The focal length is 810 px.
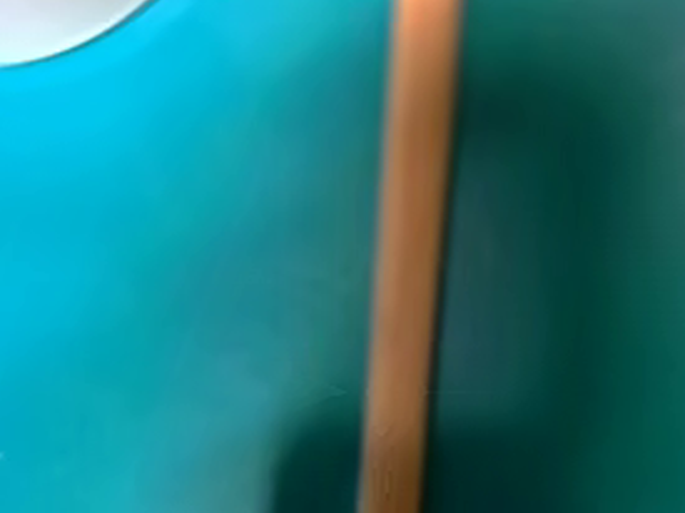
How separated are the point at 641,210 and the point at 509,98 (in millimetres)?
20

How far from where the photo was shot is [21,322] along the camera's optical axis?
112mm

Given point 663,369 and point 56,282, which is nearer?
point 663,369

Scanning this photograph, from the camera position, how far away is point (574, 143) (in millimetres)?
90

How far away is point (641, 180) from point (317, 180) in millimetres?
38

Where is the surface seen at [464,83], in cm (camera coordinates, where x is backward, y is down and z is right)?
(-9.3, -2.0, 1.4)

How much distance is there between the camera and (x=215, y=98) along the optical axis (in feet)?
0.333

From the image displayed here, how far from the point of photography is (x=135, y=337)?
0.108 meters

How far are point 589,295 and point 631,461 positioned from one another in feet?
0.067

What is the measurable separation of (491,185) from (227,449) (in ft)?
0.157

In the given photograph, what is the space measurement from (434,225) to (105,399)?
0.165 ft

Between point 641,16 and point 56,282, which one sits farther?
point 56,282

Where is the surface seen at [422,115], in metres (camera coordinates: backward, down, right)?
(-0.094, -0.016, 0.009)

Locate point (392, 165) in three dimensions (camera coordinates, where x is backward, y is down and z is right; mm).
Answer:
(-95, -11, 6)

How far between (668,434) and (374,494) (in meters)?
0.036

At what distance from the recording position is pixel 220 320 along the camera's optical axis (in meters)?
0.104

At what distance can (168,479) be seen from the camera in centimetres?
10.8

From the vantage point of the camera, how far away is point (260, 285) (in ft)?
0.335

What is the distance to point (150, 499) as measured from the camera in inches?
4.30

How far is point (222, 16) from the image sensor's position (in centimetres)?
10.0
